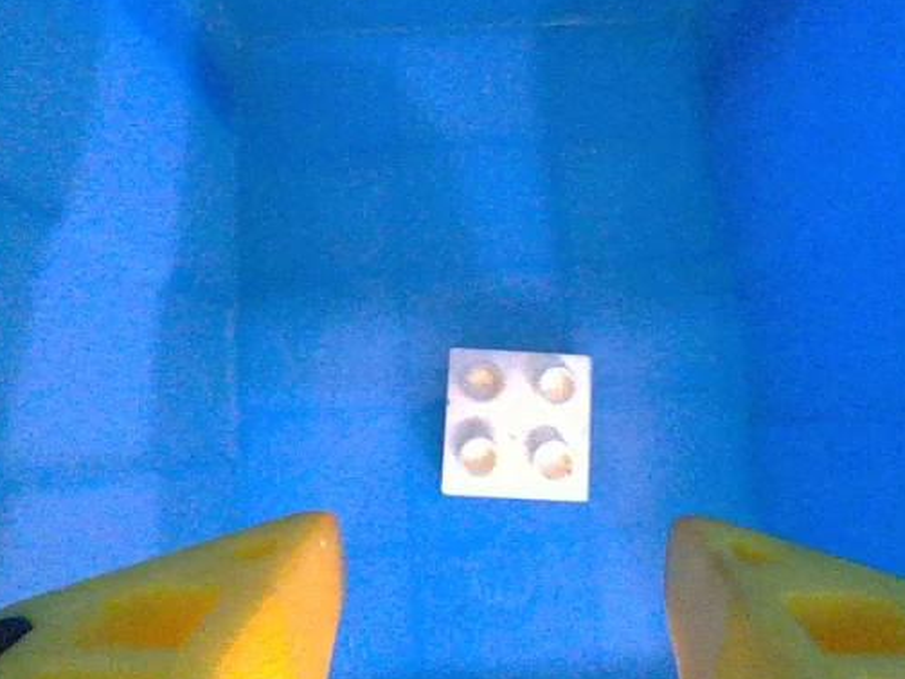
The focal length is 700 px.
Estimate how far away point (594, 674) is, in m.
0.160
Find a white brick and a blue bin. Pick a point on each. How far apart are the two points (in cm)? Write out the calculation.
White brick: at (519, 425), depth ~ 15.0 cm
Blue bin: at (871, 226), depth ~ 12.6 cm
Gap in the image plane ~ 7.5 cm
Depth gap = 15.0 - 12.6 = 2.4 cm
Distance = sqrt(gap in the image plane**2 + depth gap**2) = sqrt(7.5**2 + 2.4**2) = 7.9 cm
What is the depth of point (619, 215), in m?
0.176
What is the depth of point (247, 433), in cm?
16.6
